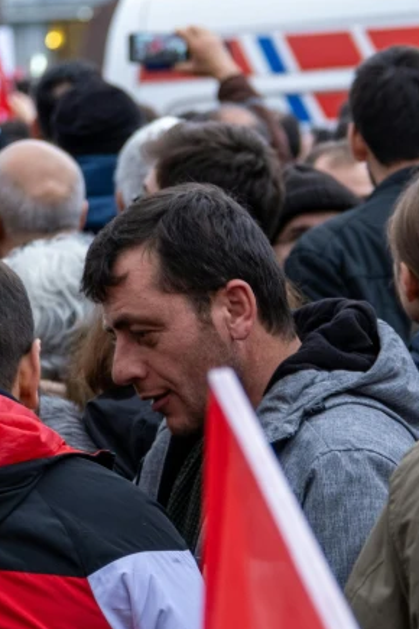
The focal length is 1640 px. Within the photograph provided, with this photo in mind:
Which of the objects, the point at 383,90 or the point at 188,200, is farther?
the point at 383,90

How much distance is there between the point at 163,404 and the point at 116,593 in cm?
63

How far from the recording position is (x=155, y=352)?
307 cm

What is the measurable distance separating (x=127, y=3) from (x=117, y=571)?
11.1 m

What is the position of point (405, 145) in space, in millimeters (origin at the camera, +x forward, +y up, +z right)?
(4907, 510, 591)

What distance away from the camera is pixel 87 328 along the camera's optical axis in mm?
4011

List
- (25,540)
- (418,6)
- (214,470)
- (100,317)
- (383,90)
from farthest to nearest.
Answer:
(418,6) > (383,90) > (100,317) > (25,540) > (214,470)

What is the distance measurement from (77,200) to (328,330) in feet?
7.10

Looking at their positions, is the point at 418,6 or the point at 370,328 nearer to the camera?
the point at 370,328

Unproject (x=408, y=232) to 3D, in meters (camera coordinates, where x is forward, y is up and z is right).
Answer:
(3.62, 0.18, 0.44)

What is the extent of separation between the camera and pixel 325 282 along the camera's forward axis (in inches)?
182

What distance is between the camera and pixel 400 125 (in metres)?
4.88

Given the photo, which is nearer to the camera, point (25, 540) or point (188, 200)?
point (25, 540)

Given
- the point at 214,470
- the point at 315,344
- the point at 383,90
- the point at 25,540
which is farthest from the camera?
the point at 383,90

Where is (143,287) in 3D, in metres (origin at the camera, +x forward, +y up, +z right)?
(3.06, 0.05, -0.12)

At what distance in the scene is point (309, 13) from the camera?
12595 mm

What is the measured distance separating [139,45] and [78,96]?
90 centimetres

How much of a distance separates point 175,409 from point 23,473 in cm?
61

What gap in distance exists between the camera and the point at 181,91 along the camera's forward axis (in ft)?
43.4

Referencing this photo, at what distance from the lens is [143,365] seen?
307cm

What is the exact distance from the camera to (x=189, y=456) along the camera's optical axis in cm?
324

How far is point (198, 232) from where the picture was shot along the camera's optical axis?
307 centimetres

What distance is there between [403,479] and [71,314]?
2094 millimetres
